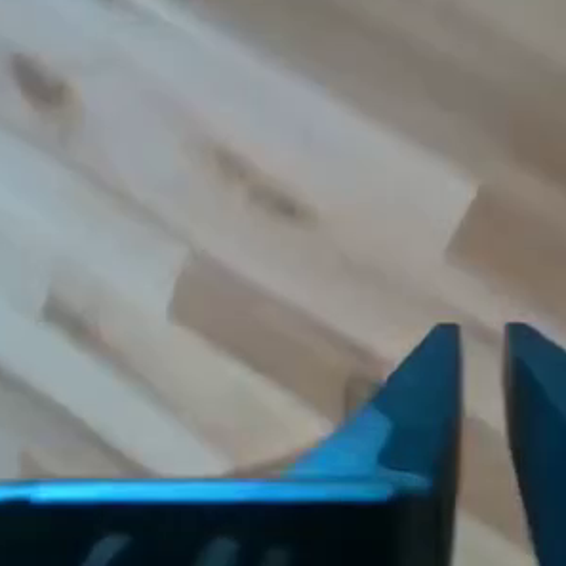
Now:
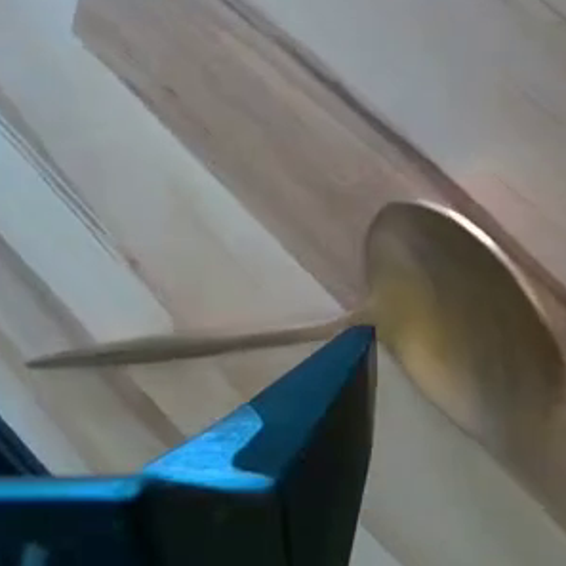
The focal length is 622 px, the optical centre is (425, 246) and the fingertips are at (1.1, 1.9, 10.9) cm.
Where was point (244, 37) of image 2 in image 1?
[270, 309]
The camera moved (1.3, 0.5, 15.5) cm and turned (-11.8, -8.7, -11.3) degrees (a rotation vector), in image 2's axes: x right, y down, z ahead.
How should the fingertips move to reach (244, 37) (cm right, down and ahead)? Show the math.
Match in image 1: (270, 309)
Lens distortion: small
Corrected for the turn = (270, 309) rotated by (11.8, 8.7, 11.3) degrees = (370, 159)
Disparity in x = 370 - 244 = 126 px
Pixels from centre = 370 - 425 = -55 px
Depth = (focal length * move right - pixels from centre * move ahead) / disparity = (622 * 1.3 - (-55) * 15.5) / 126 = (808.6 - (-852.5)) / 126 = 1661.1 / 126 = 13.2 cm
Right of the camera = (x - centre x) * depth / focal length = (244 - 425) * 13.2 / 622 = -3.8 cm
Down from the camera = (y - centre y) * depth / focal length = (37 - 246) * 13.2 / 622 = -4.4 cm
From the fingertips = (right, down, depth) - fingertips = (-3.8, -4.4, 13.2) - (1.1, 1.9, 10.9) = (-4.9, -6.3, 2.3) cm
Between the fingers? no
